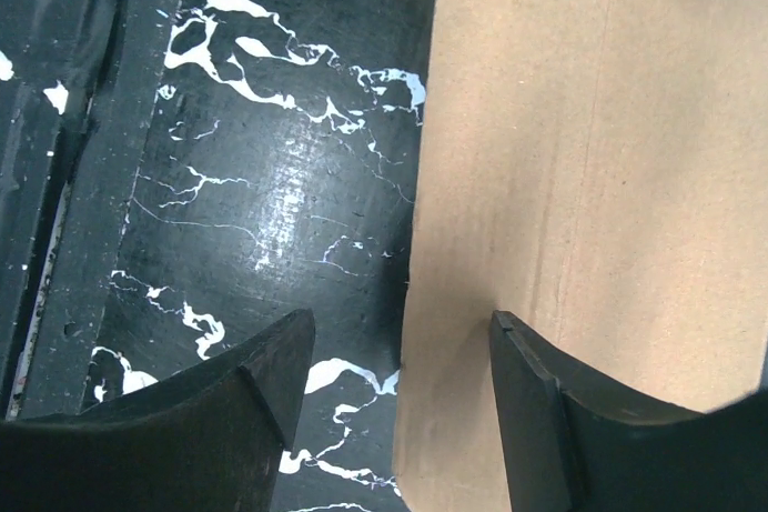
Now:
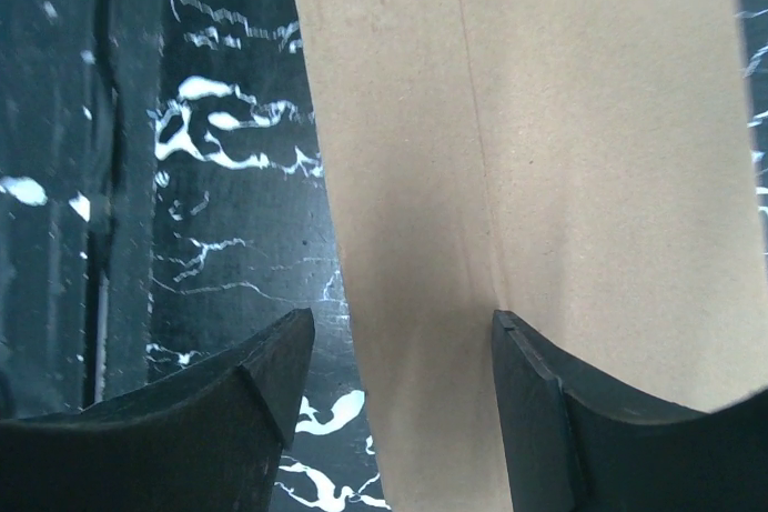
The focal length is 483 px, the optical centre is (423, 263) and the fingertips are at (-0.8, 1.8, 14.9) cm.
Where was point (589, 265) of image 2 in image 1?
[642, 294]
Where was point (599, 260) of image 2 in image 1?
[651, 290]
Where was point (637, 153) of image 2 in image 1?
[709, 200]
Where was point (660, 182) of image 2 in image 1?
[718, 231]
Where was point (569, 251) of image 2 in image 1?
[631, 277]
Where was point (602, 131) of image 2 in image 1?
[688, 170]
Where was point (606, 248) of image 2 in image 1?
[659, 280]
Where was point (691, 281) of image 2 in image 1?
[714, 326]
